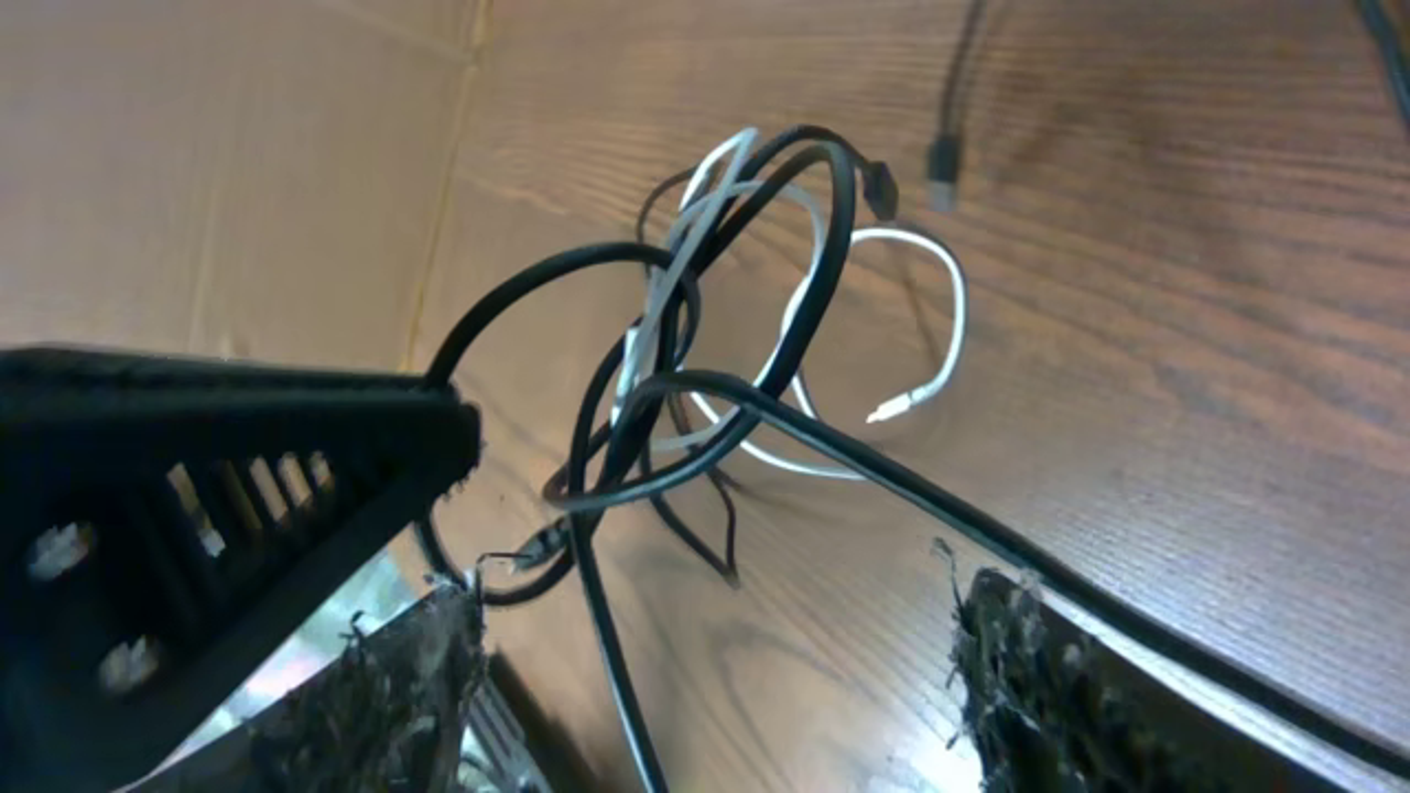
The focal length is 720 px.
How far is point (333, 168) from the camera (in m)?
0.75
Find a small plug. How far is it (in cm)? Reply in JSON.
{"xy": [941, 164], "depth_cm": 34.6}
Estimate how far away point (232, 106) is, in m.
0.68
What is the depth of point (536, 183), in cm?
65.8
